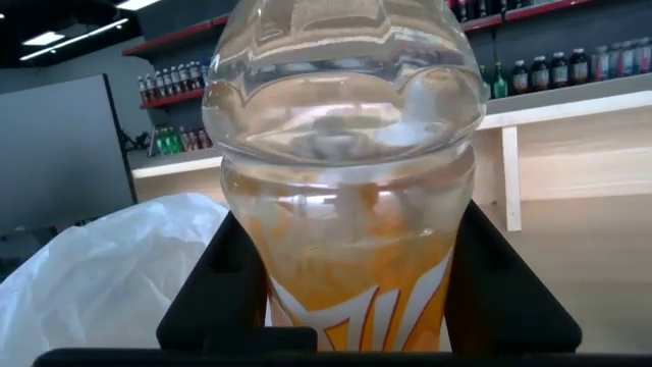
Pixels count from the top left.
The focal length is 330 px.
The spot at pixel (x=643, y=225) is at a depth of 423 mm.
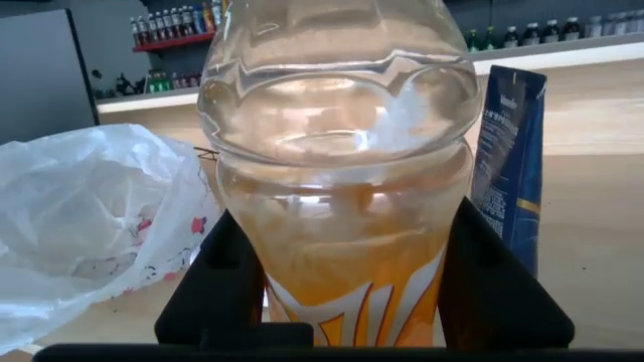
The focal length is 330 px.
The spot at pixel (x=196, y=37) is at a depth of 1902 mm.
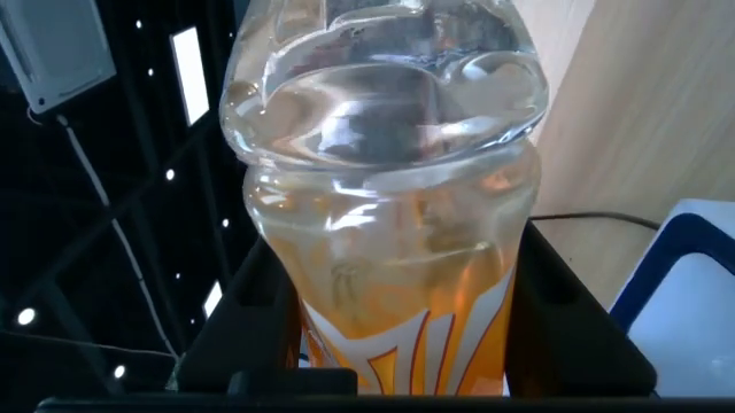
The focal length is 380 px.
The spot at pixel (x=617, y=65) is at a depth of 335 mm.
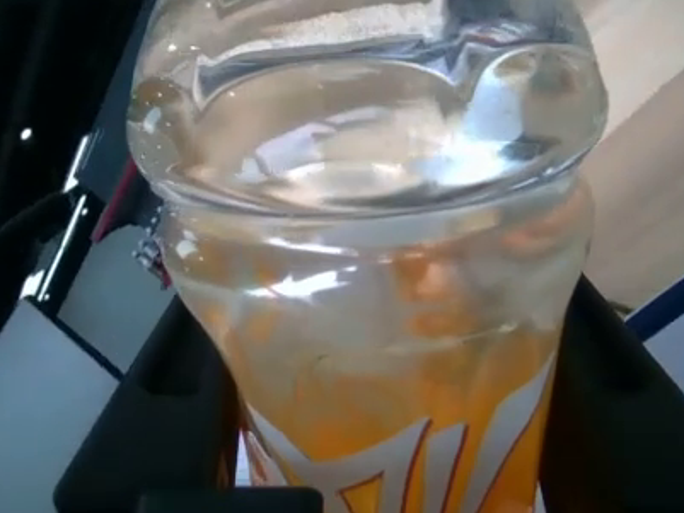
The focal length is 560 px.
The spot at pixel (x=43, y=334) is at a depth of 694 mm.
